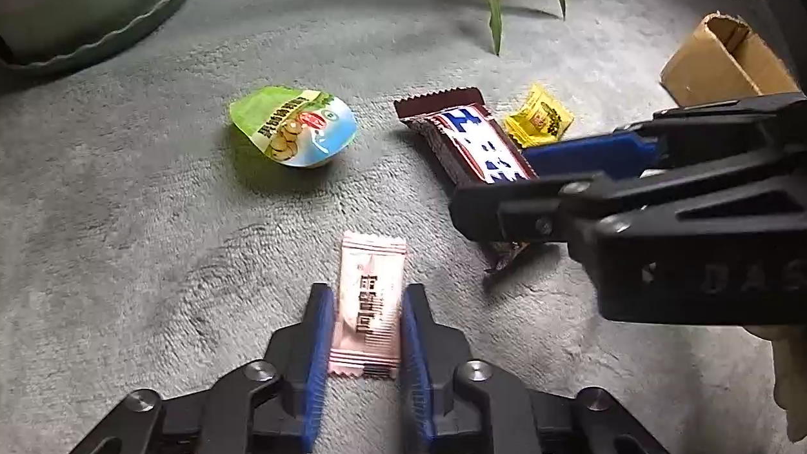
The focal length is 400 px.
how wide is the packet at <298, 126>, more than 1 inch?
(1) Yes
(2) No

(1) Yes

